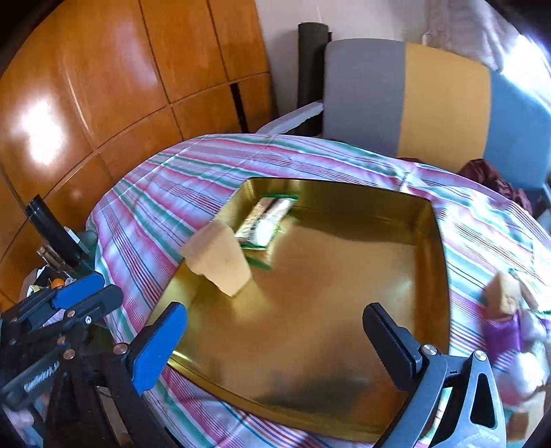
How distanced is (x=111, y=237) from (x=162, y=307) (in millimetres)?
333

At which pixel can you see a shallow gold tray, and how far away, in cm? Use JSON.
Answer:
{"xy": [344, 396], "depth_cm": 15.1}

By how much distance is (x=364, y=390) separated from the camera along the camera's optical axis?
0.15 m

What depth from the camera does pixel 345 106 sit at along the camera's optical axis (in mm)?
774

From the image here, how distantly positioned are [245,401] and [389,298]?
0.609 feet

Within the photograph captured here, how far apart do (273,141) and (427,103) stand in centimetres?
65.5

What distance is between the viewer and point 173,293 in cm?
21.3

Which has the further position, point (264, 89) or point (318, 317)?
point (264, 89)

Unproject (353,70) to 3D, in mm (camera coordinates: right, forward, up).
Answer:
(340, 646, 733)

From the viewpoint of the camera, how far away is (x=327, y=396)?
0.15 meters

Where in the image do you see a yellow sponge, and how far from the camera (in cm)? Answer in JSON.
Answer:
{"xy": [220, 265], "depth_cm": 21.5}

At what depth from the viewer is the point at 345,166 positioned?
39.2cm

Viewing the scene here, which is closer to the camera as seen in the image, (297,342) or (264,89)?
(297,342)

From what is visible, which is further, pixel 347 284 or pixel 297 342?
pixel 347 284

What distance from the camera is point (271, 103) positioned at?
121.1 cm

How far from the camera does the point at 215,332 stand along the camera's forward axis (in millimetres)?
218

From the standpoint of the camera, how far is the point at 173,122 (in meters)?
0.79

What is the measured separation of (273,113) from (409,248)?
1.36 m

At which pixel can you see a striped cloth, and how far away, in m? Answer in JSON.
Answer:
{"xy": [165, 193], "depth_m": 0.463}

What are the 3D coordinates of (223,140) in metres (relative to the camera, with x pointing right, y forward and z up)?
(-0.163, 0.612, 0.321)
